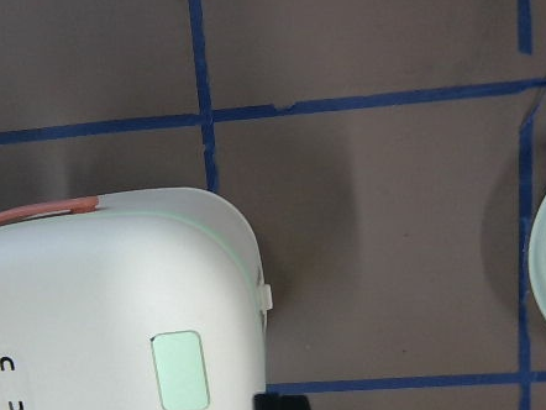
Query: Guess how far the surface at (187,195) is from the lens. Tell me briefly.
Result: 0.394 meters.
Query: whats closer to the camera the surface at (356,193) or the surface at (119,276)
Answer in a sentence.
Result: The closer one is the surface at (119,276).
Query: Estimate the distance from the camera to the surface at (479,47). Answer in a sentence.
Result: It's about 0.439 meters away.
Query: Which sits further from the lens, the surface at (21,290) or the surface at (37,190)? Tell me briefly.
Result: Looks like the surface at (37,190).
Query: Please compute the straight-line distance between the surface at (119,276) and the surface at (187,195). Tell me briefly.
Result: ~0.115 meters
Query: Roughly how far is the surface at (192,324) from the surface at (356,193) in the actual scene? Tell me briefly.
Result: Estimated: 0.212 meters.
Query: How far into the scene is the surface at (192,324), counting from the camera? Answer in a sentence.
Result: That's 0.293 meters.
